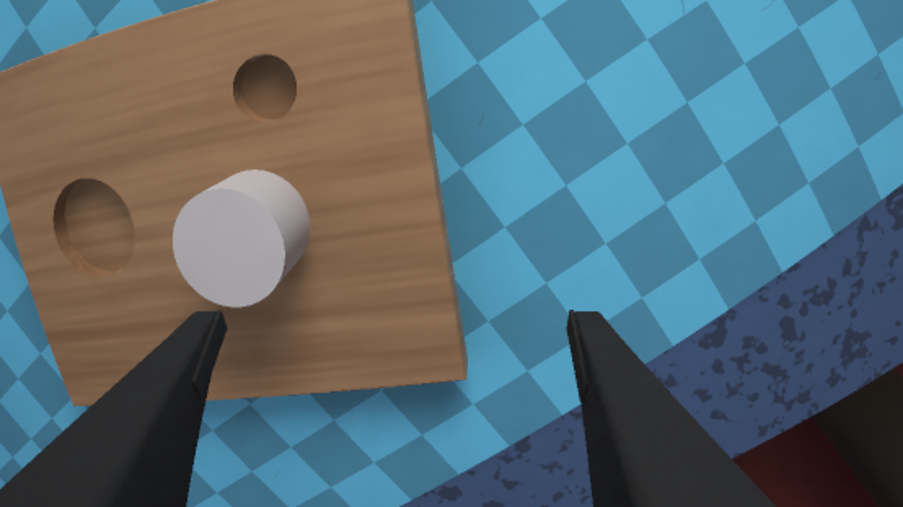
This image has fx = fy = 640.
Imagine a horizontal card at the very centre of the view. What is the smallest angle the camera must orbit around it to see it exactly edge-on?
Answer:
approximately 71 degrees
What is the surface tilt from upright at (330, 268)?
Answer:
approximately 90 degrees
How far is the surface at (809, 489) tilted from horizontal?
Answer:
approximately 90 degrees
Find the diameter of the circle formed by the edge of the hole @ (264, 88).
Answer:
approximately 2.0 cm
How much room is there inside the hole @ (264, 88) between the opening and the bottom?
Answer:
approximately 0.8 cm
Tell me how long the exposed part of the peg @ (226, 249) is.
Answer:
approximately 2.6 cm
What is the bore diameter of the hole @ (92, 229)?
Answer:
approximately 3.6 cm
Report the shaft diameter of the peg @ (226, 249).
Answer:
approximately 3.4 cm
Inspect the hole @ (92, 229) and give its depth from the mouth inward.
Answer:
approximately 0.7 cm
